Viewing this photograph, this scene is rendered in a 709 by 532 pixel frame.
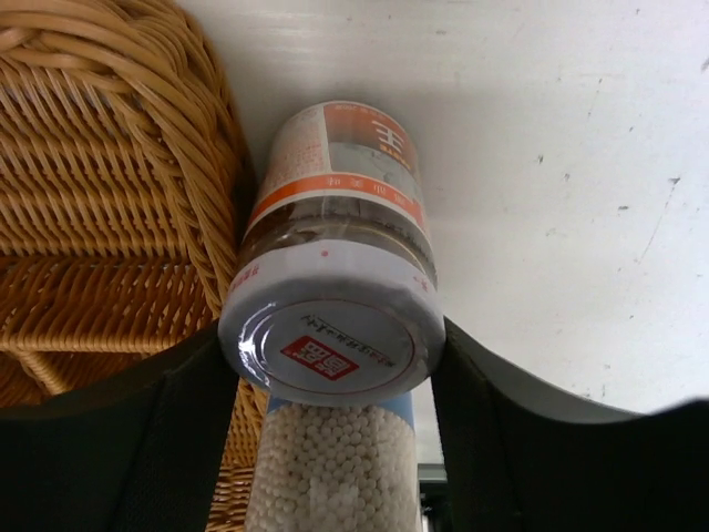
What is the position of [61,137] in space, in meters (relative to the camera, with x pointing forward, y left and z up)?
(0.168, 0.115, 0.053)

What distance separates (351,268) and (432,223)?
0.11 m

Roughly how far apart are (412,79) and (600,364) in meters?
0.24

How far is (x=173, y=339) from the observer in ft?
0.57

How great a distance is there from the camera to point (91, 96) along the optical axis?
154 mm

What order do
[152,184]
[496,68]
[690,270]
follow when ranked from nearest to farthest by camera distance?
[496,68]
[152,184]
[690,270]

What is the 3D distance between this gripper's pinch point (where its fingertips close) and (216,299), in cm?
4.4

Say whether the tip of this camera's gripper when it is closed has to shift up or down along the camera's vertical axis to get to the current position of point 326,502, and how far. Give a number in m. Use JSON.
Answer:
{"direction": "down", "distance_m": 0.051}

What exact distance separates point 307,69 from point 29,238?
0.16 meters

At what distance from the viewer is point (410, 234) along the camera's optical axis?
121 mm

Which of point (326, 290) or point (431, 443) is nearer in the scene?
point (326, 290)

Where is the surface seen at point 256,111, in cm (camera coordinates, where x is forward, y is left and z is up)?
(16.8, 3.8, 6.2)

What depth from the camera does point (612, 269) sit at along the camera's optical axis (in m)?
0.23

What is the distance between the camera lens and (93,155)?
17.5 cm

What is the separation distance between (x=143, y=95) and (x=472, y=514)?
0.12 metres

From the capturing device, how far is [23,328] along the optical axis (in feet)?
0.58

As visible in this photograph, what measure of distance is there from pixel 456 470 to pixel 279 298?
60 millimetres

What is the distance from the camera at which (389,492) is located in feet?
0.44

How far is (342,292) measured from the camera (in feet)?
0.34

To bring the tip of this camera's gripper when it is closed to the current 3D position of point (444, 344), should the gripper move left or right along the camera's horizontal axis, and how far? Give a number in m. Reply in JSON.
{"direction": "right", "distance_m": 0.031}

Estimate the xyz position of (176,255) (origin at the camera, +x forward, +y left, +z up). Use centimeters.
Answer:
(21.4, 8.8, 0.8)

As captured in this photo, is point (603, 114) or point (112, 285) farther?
point (112, 285)

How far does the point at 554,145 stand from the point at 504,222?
0.04m

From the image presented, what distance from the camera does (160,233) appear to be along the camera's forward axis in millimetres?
205

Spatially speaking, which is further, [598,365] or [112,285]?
[598,365]

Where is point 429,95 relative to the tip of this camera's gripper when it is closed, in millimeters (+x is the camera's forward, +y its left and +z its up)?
(13, -34, 83)

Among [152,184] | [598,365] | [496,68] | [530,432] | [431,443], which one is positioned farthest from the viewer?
[431,443]
